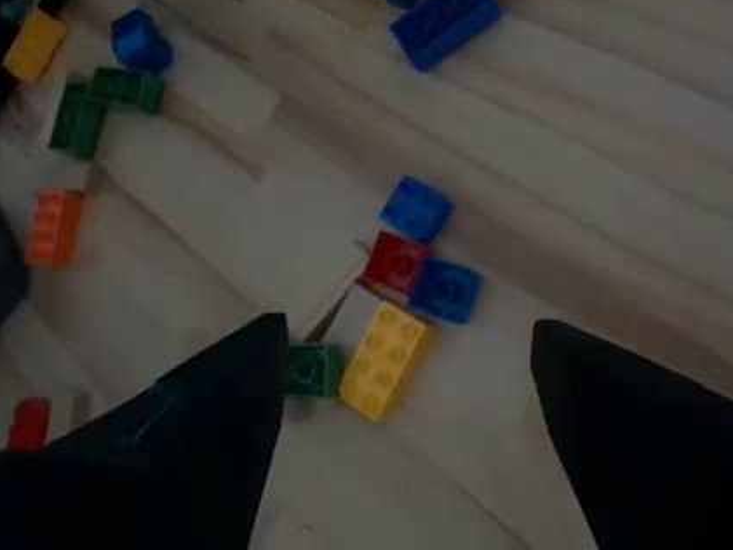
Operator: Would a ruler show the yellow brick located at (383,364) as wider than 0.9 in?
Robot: Yep
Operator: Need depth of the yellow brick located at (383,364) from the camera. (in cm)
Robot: The depth is 33.2 cm.
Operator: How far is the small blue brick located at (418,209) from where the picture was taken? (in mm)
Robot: Looks like 343 mm.
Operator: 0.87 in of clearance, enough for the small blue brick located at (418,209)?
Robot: Nope
